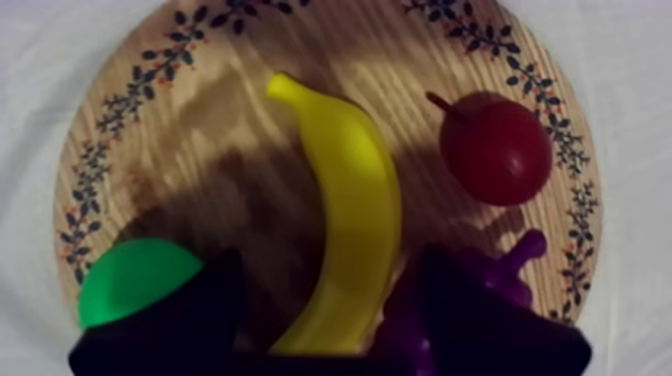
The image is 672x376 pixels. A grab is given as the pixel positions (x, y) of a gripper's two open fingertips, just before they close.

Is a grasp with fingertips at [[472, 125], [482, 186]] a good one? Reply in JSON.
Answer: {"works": false, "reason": "too_narrow"}

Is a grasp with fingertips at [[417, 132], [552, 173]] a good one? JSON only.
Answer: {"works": true}

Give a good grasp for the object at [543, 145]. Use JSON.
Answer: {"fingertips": [[482, 223], [495, 79]]}

